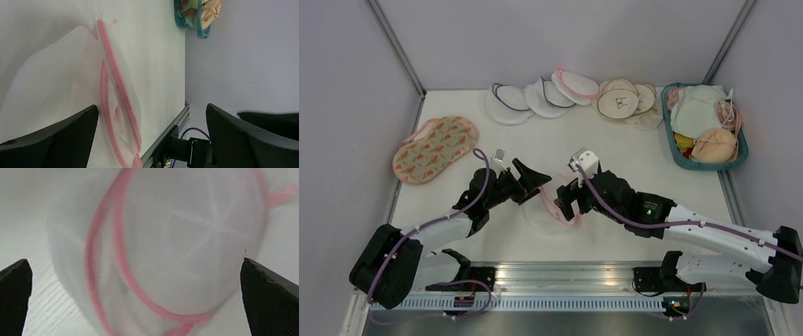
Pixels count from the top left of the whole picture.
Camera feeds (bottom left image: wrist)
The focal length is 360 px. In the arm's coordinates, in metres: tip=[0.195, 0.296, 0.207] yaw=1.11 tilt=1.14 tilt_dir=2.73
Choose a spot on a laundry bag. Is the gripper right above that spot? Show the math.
Laundry bag: pixel (186, 230)
Where the gripper would land: (159, 296)
Offset right in the picture ≈ 0.027 m
Offset up in the picture ≈ 0.062 m
Picture right, in the arm's axes = (cos(yaw), sin(yaw)) = (cos(1.11), sin(1.11)) = (0.445, 0.896)
Picture up, in the arm's axes = (-sin(yaw), cos(yaw)) = (-0.896, 0.445)
Move = offset right * picture right + offset up * picture up = 0.027 * (0.445, 0.896) + 0.062 * (-0.896, 0.445) = (-0.044, 0.052) m
Target = tip + move = (0.195, 0.296) + (-0.044, 0.052) = (0.151, 0.348) m
Distance to move = sqrt((-0.044)^2 + 0.052^2) = 0.068 m
Lined up (within 0.02 m)? 0.068 >= 0.02, so no
